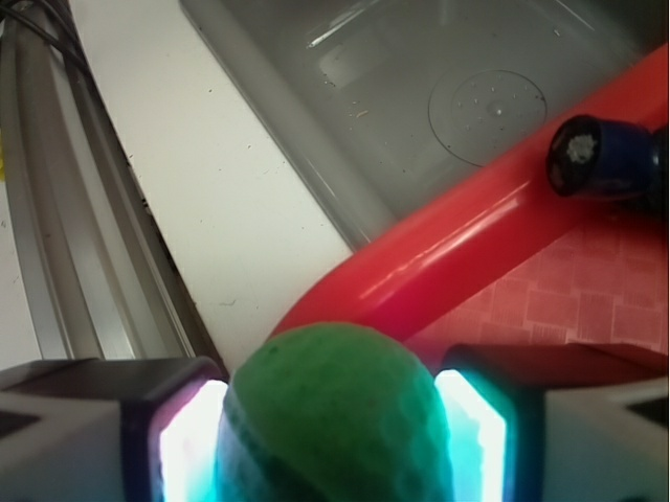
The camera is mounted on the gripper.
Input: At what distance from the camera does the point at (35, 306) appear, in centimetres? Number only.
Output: 8.3
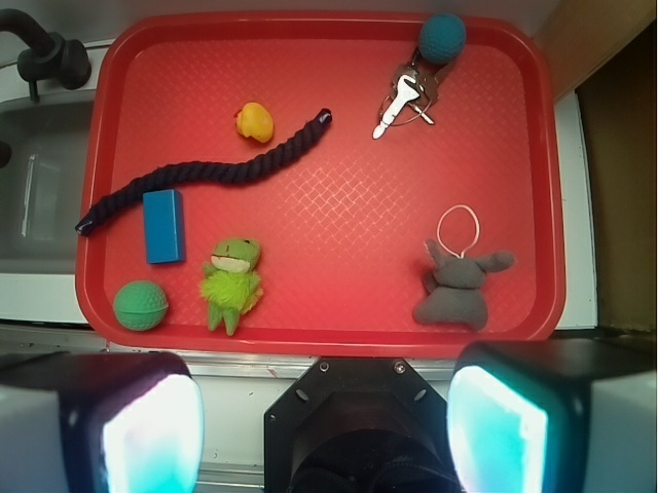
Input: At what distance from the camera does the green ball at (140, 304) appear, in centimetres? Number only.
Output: 26.4
